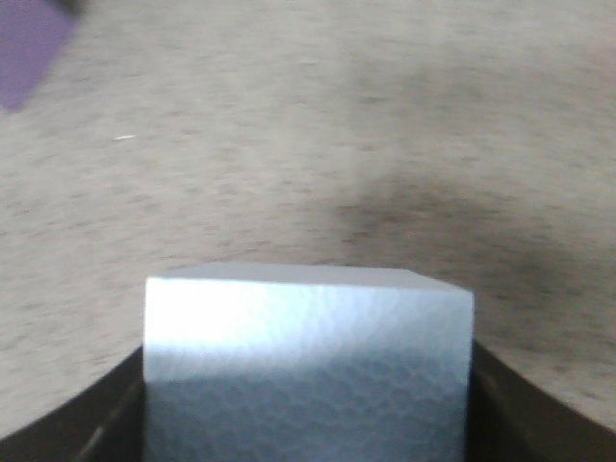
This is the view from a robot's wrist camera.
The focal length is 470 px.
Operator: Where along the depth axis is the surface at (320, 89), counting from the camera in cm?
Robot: About 23.2 cm.
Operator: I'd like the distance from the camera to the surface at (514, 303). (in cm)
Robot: About 21.0 cm.
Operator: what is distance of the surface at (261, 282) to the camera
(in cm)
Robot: About 8.5 cm.
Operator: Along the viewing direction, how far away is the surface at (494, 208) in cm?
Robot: About 21.6 cm.
